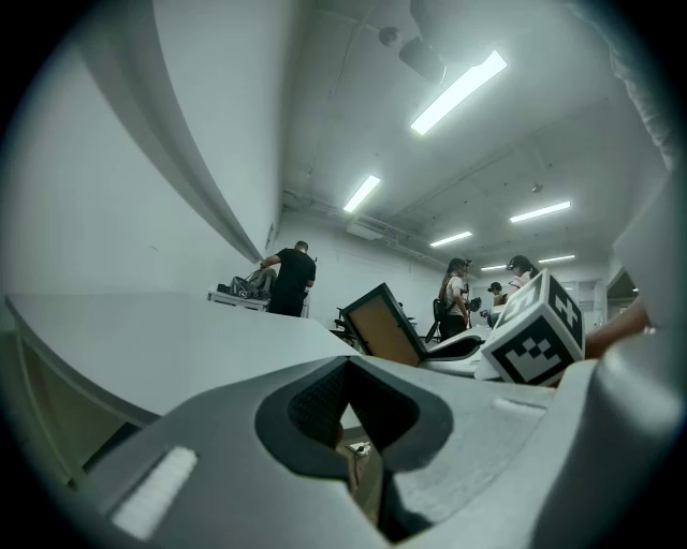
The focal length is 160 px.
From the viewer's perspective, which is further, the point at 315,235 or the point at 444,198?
the point at 315,235

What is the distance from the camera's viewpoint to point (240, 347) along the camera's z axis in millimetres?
382

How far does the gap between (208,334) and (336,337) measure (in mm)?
514

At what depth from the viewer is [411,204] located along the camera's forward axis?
338.7cm

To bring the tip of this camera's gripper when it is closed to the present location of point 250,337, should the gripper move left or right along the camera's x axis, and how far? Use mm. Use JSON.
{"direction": "left", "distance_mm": 327}

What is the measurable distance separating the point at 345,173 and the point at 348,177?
0.443 feet

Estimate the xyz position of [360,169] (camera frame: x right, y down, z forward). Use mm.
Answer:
(283, -1951, 2683)

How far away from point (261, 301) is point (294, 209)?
3135mm

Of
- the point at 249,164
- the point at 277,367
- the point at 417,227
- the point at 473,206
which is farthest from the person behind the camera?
the point at 417,227

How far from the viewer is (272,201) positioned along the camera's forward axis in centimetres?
254.0

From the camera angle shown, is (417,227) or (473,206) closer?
(473,206)

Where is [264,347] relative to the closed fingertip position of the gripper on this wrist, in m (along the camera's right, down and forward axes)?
(-0.248, 0.164, 0.324)

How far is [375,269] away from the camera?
4599 mm

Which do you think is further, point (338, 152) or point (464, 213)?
point (464, 213)

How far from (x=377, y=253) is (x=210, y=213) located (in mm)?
4170

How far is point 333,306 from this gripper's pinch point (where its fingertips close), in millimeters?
3992

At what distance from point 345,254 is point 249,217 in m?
2.890

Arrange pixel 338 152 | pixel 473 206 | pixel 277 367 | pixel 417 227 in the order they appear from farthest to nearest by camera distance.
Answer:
pixel 417 227
pixel 473 206
pixel 338 152
pixel 277 367

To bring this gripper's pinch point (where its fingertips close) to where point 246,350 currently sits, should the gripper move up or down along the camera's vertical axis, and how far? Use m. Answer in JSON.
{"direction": "down", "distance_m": 0.150}

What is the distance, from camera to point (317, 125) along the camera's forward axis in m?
1.783

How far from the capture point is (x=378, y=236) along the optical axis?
13.858 feet

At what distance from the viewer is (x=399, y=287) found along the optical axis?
4.851m

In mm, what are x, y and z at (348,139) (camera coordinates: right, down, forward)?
(54, -2088, 2070)

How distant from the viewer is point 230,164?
0.859 meters

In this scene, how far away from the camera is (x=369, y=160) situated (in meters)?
2.419

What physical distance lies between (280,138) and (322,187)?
160.5cm

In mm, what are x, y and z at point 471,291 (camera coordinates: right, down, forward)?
(5027, 625, 5473)
